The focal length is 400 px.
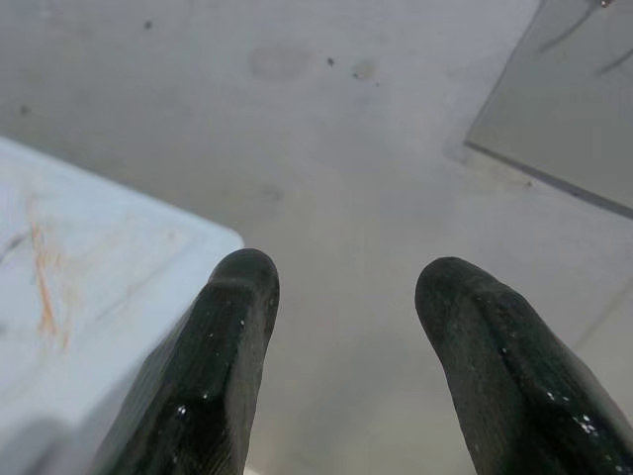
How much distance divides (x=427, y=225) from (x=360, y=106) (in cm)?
17.4

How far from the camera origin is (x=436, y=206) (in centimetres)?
51.4

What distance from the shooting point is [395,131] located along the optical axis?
19.32 inches

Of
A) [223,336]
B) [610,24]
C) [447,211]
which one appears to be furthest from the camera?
[447,211]

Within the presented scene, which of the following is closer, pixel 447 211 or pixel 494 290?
pixel 494 290

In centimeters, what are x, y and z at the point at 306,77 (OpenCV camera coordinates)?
(-1.6, -19.4, 48.9)

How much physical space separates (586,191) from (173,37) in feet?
1.746

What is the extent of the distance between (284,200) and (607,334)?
469 millimetres

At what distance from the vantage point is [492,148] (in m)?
0.472

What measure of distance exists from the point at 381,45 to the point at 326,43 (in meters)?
0.063

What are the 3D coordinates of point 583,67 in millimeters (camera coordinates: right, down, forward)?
(277, -178, 419)

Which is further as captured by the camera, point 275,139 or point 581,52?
point 275,139

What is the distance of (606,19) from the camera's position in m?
0.399

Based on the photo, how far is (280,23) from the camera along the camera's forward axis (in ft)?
1.545

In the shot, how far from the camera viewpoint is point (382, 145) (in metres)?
0.501

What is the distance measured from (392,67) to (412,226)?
0.198 m

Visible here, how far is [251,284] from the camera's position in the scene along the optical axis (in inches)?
3.06

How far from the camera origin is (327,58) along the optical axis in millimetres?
476

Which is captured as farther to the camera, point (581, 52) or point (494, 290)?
point (581, 52)

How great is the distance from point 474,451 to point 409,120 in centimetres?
45.2

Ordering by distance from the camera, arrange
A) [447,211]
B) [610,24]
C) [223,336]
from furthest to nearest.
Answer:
[447,211], [610,24], [223,336]

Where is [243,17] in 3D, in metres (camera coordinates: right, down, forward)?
(-0.090, -0.261, 0.475)

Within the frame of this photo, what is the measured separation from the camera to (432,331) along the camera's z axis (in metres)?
0.096
